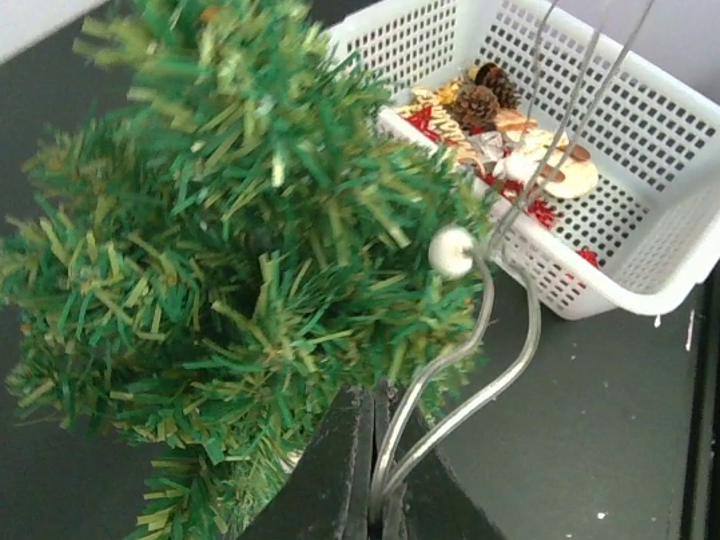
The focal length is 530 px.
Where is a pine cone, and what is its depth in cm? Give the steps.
Pixel: (489, 76)
Edge pixels: (480, 68), (519, 105)
Size in pixels = √((519 − 480)² + (105 − 68)²) = 54 px
Actual size ≈ 5.9 cm
Depth = focal length × actual size ÷ size in pixels = 530 × 5.9 ÷ 54 = 57.9 cm
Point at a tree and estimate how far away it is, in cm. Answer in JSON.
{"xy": [146, 310], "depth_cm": 15.5}
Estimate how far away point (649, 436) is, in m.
0.396
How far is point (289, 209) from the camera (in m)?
0.158
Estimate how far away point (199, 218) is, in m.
0.162
